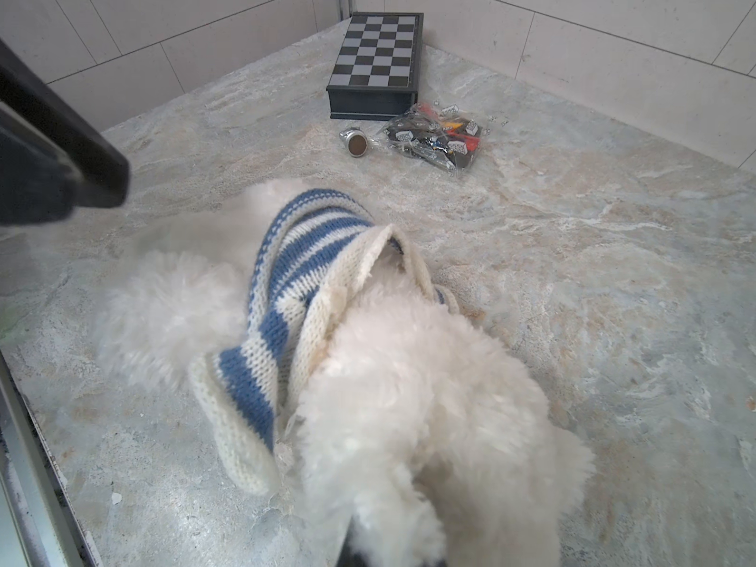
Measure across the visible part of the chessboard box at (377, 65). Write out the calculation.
Actual span: about 12.4 cm
Opposite edges: (335, 64), (420, 67)
Span in pixels = sqrt((420 - 335)^2 + (67 - 64)^2) = 85 px
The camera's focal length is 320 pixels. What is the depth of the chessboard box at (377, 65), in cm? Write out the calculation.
Distance from the camera = focal length * actual span / span in pixels = 320 * 12.4 / 85 = 46.7 cm
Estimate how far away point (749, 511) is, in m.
0.22
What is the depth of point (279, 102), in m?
0.49
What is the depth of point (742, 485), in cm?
22.8
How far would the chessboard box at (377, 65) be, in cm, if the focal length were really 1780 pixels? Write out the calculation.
Distance from the camera = focal length * actual span / span in pixels = 1780 * 12.4 / 85 = 259.7 cm
